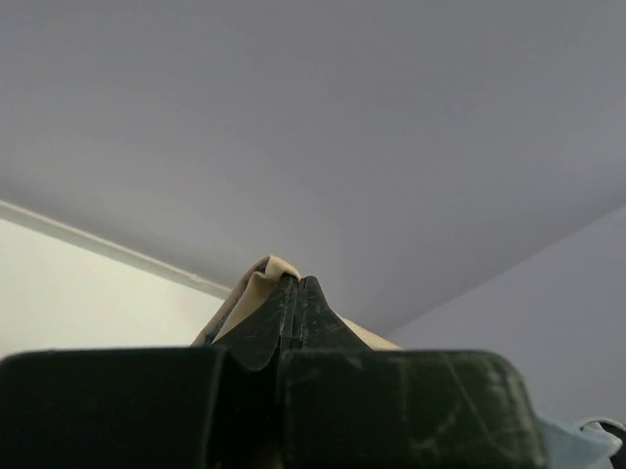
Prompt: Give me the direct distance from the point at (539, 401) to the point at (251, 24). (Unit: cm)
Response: 81.4

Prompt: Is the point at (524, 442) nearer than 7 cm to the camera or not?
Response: yes

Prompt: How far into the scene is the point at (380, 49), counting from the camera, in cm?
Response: 45.4

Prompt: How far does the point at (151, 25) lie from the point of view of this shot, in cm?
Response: 39.3

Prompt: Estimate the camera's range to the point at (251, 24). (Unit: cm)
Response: 40.9

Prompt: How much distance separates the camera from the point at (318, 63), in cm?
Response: 45.4

